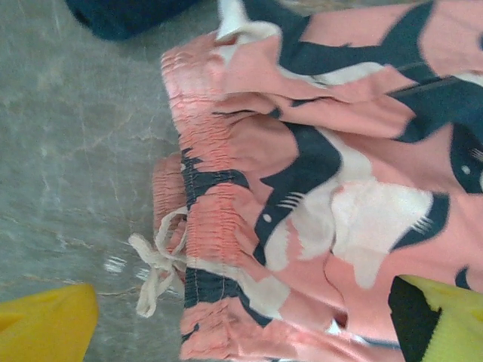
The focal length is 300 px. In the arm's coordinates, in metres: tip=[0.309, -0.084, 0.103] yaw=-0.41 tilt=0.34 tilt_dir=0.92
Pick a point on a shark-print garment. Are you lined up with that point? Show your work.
Shark-print garment: pixel (326, 173)
Where the gripper would land: (233, 241)
Gap right in the picture ≈ 0.046 m
Gap up in the picture ≈ 0.031 m
Picture right, in the arm's axes = (cos(yaw), sin(yaw)) = (cos(-0.41), sin(-0.41)) = (0.917, -0.399)
Picture up, in the arm's axes = (-sin(yaw), cos(yaw)) = (0.399, 0.917)
Move = gap right × picture right + gap up × picture up = 0.046 × (0.917, -0.399) + 0.031 × (0.399, 0.917) = (0.055, 0.010) m
Goal = tip + move = (0.309, -0.084) + (0.055, 0.010) = (0.364, -0.074) m
Distance to move = √(0.055² + 0.010²) = 0.056 m
Lined up (within 0.02 m)? 0.056 ≥ 0.02, so no
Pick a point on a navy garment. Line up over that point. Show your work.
Navy garment: pixel (113, 19)
Where the gripper would land: (233, 241)
Gap right in the picture ≈ -0.054 m
Gap up in the picture ≈ 0.107 m
Picture right, in the arm's axes = (cos(yaw), sin(yaw)) = (cos(-0.41), sin(-0.41)) = (0.917, -0.399)
Picture up, in the arm's axes = (-sin(yaw), cos(yaw)) = (0.399, 0.917)
Move = gap right × picture right + gap up × picture up = -0.054 × (0.917, -0.399) + 0.107 × (0.399, 0.917) = (-0.007, 0.120) m
Goal = tip + move = (0.309, -0.084) + (-0.007, 0.120) = (0.302, 0.036) m
Distance to move = √((-0.007)² + 0.120²) = 0.120 m
Lined up to begin with (within 0.02 m)? 0.120 ≥ 0.02, so no
